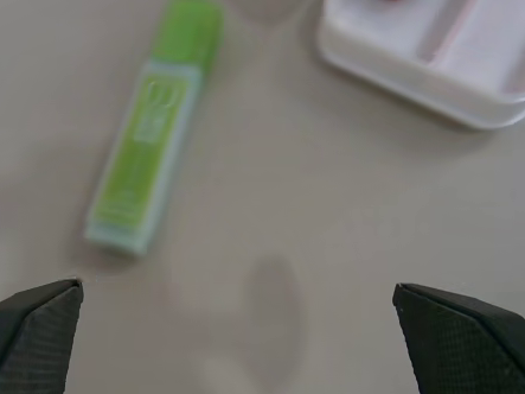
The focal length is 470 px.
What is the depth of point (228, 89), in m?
0.20
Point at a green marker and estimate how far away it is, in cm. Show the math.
Location: (132, 195)
Endpoints: (129, 113), (185, 134)
Size in pixels = sqrt((185 - 129)^2 + (134 - 113)^2) = 60 px
Physical size: about 2.5 cm
Distance from the camera = focal length * physical size / size in pixels = 470 * 2.5 / 60 = 19.6 cm
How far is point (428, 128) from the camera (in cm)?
17.8
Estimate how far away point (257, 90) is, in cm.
19.5
